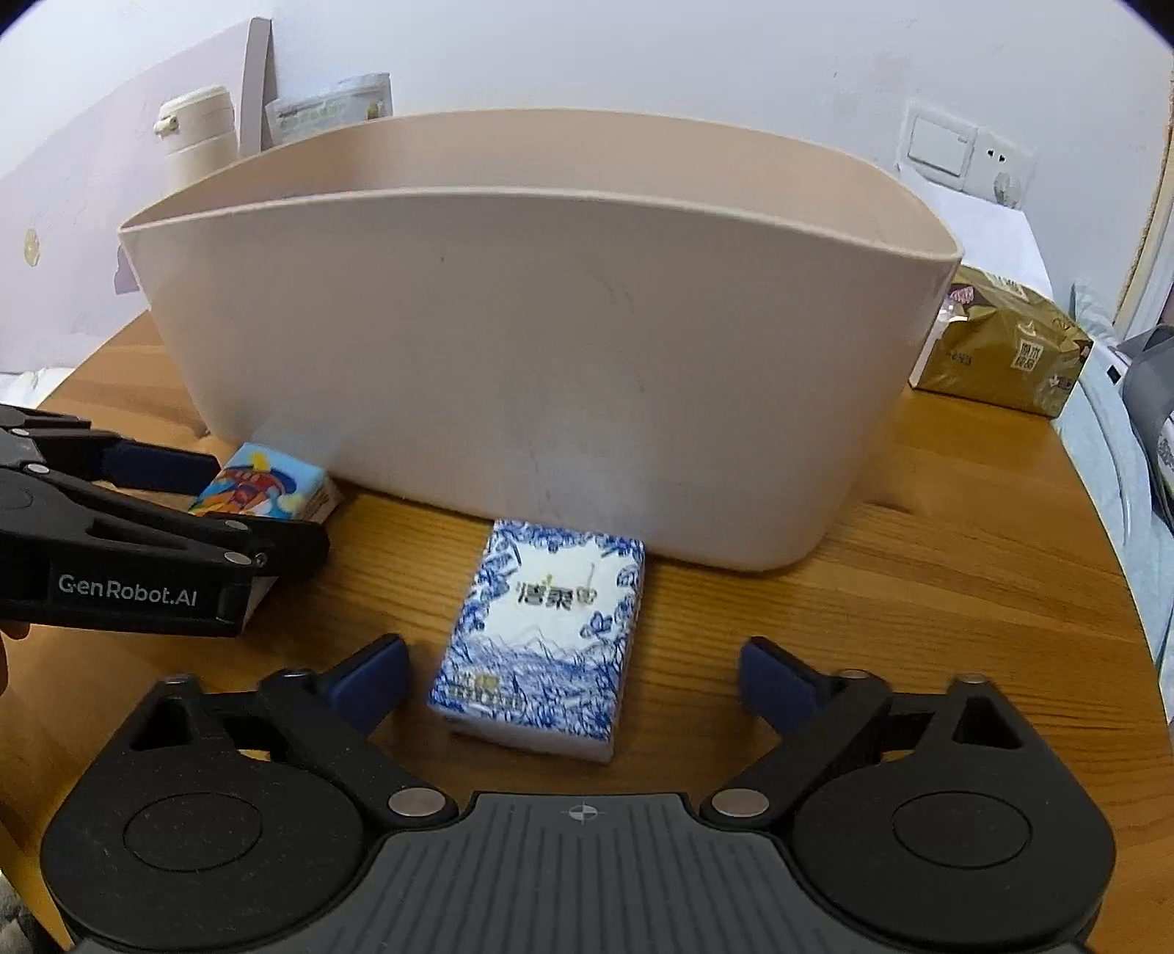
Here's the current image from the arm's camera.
Q1. Suppose a depth sensor read the blue-and-white floral tissue pack seen at 540,647 as exactly as far away as the white bottle seen at 197,124, and the reading for the white bottle seen at 197,124 was accurate. Was the reading for the blue-and-white floral tissue pack seen at 540,647 too low or too high?
A1. too high

Q2. To get the white bottle seen at 197,124 sliding away from the blue-and-white floral tissue pack seen at 540,647, which side of it do I hit, right or left, camera view?
A2. right

Q3. Which way would you flick the white bottle seen at 197,124, right or left from the camera's view, to shrink its gap to the blue-and-white floral tissue pack seen at 540,647?
A3. right

Q4. Suppose the blue-and-white floral tissue pack seen at 540,647 and the white bottle seen at 197,124 were shifted, keeping their distances from the camera, so it looked straight through both. Which would be in front, the blue-and-white floral tissue pack seen at 540,647 or the white bottle seen at 197,124?
A4. the blue-and-white floral tissue pack

